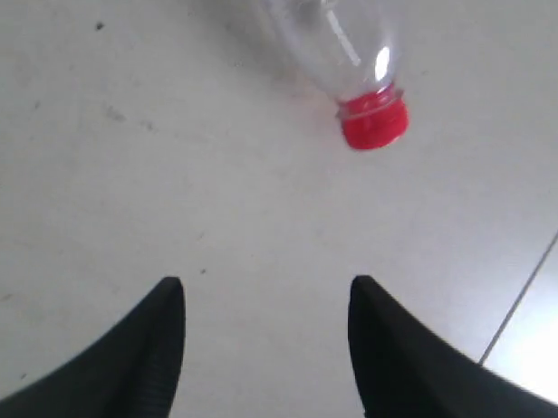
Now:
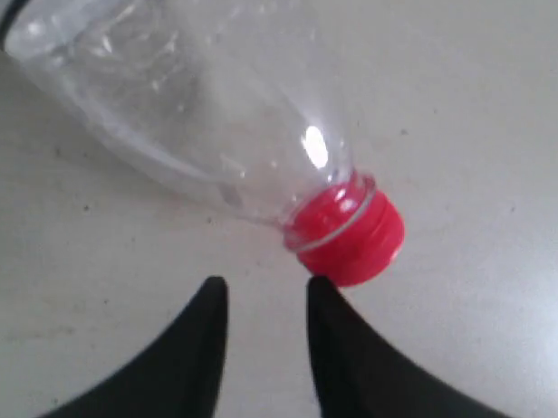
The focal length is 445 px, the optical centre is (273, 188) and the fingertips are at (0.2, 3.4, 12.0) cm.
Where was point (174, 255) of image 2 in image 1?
[268, 109]
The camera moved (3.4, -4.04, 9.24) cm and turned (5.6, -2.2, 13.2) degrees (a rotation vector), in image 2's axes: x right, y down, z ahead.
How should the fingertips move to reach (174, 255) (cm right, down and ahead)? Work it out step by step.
Same point in image 1: (268, 109)
Lens distortion: small
Corrected for the turn = (268, 109) rotated by (-5.6, 2.2, -13.2) degrees = (272, 154)
Shift in y = 154 - 255 = -101 px
Pixels from centre = 154 - 188 = -34 px
Depth = (focal length × move down - pixels from centre × move ahead) / shift = (445 × (-4.04) - (-34) × 9.24) / (-101) = (-1797.8 - (-314.16)) / (-101) = -1483.64 / (-101) = 14.7 cm
Right of the camera = (x - centre x) × depth / focal length = (174 - 273) × 14.7 / 445 = -3.3 cm
Down from the camera = (y - centre y) × depth / focal length = (255 - 188) × 14.7 / 445 = 2.2 cm
From the fingertips = (right, down, depth) - fingertips = (-3.3, 2.2, 14.7) - (0.2, 3.4, 12.0) = (-3.5, -1.2, 2.7) cm
If I closed now, would that point be between the fingertips? no
